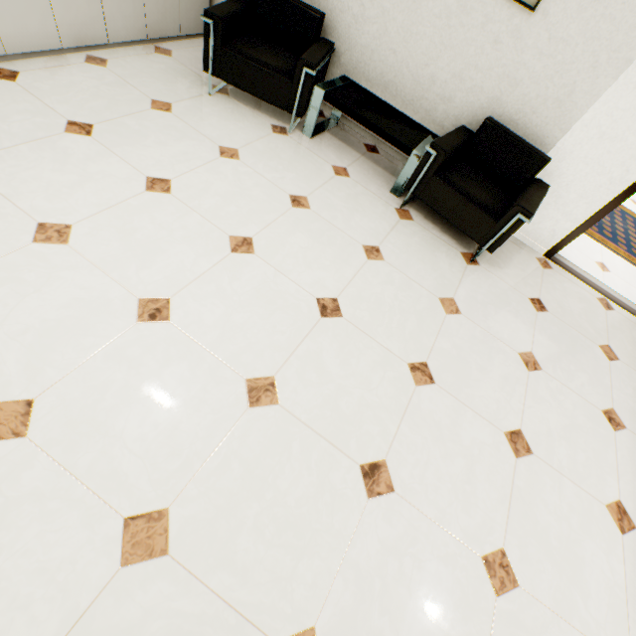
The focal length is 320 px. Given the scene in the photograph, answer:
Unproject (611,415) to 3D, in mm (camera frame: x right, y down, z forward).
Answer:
(2273, 758, 2461)

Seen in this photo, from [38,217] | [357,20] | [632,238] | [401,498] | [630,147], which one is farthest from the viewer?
[632,238]

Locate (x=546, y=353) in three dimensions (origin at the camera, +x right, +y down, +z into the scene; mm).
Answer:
(1877, 290, 2617)

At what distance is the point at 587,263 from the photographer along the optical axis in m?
3.72

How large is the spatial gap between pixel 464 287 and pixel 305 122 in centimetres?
223

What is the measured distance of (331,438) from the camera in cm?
169

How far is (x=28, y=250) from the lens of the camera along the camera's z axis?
1718mm

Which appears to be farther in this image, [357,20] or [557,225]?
[557,225]

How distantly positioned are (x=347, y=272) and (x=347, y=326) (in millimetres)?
481

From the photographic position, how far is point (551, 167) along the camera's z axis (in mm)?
2994

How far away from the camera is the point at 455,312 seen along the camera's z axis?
2.54m

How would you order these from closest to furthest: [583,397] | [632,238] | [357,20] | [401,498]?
1. [401,498]
2. [583,397]
3. [357,20]
4. [632,238]

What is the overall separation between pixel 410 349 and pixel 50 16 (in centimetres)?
379

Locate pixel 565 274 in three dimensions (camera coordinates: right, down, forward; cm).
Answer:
(267, -47, 342)

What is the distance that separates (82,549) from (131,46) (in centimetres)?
418

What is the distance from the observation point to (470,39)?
2.73 metres

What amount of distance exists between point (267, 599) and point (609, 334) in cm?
364

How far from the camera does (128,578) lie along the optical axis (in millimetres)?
1175

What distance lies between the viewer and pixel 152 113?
8.80ft

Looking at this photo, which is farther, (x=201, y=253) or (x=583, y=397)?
(x=583, y=397)

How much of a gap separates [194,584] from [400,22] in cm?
425

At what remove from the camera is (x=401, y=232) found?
2.90 meters

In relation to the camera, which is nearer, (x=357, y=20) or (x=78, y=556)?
(x=78, y=556)
